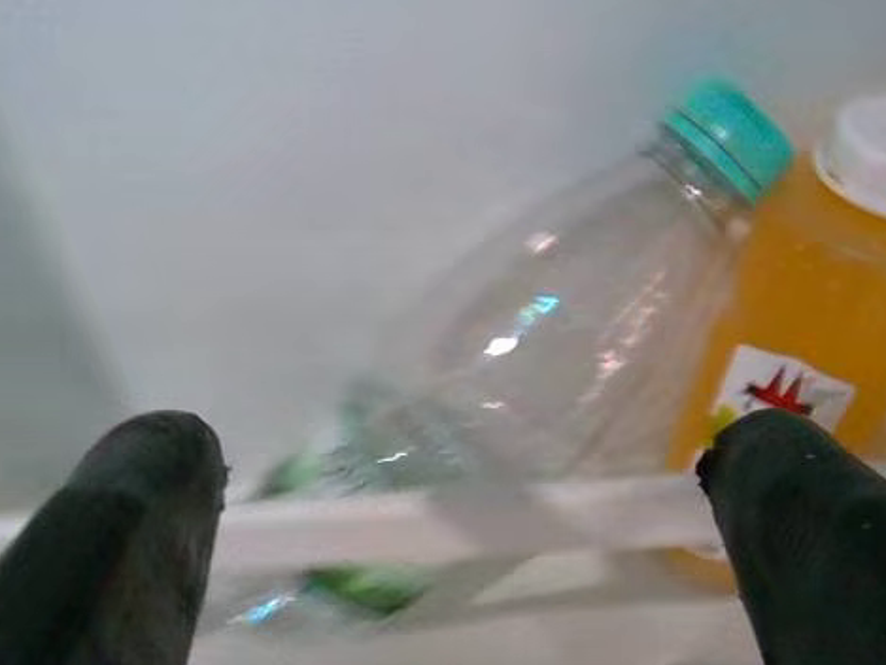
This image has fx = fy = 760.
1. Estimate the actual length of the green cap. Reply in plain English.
It's about 2.7 centimeters long.
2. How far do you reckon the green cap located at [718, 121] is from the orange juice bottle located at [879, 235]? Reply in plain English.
Just about 4.3 centimeters.
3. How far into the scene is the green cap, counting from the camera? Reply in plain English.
I'd say 16.7 centimeters.
